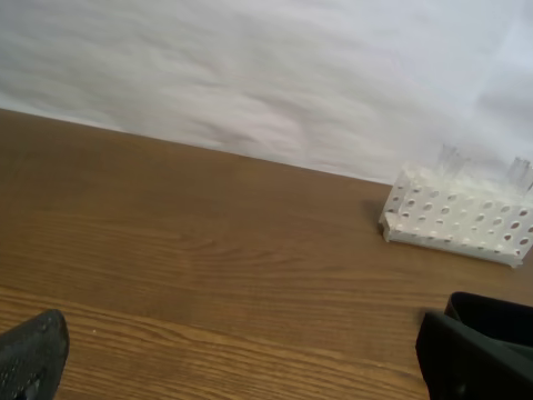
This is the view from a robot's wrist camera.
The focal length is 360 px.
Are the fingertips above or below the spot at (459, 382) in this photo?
Above
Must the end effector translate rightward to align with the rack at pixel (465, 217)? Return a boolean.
True
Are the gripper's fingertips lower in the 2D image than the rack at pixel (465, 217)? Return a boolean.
True
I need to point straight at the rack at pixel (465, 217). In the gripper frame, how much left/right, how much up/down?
Right: 10.6 inches; down: 5.5 inches
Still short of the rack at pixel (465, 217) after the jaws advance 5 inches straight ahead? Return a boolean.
True
